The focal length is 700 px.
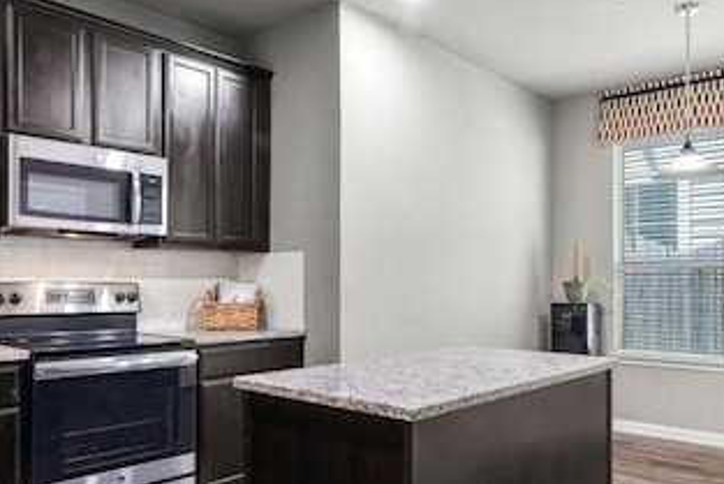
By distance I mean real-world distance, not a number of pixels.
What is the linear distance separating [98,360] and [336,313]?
4.30 feet

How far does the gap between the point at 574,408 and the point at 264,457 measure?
3.57 ft

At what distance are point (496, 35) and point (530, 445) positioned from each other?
10.1 ft

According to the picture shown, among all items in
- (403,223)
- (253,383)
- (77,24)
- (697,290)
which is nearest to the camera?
(253,383)

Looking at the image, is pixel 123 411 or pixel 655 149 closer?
pixel 123 411

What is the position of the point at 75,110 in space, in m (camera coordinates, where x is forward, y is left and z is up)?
(3.41, 1.38, 0.62)

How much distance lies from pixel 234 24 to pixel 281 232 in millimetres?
1329

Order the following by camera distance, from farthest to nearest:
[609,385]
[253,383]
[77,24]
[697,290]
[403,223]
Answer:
[697,290] → [403,223] → [77,24] → [609,385] → [253,383]

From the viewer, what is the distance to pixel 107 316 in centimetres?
375

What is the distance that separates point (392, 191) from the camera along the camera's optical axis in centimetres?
425

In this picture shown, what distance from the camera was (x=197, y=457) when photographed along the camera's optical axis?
344cm

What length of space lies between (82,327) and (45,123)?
1055 millimetres

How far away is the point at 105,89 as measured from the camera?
3.53 meters

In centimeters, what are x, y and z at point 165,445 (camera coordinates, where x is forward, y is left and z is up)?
(329, 94, -98)

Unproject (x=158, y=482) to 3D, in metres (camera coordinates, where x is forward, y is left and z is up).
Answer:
(3.24, 0.96, -1.15)

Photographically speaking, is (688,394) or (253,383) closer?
(253,383)

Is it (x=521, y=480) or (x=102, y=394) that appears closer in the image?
(x=521, y=480)

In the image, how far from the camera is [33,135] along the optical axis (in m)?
3.25

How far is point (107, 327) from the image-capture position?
12.3 ft

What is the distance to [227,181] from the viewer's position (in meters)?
4.11

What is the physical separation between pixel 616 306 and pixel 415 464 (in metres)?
4.32

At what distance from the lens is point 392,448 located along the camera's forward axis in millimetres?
1675

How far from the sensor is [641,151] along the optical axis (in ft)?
18.1
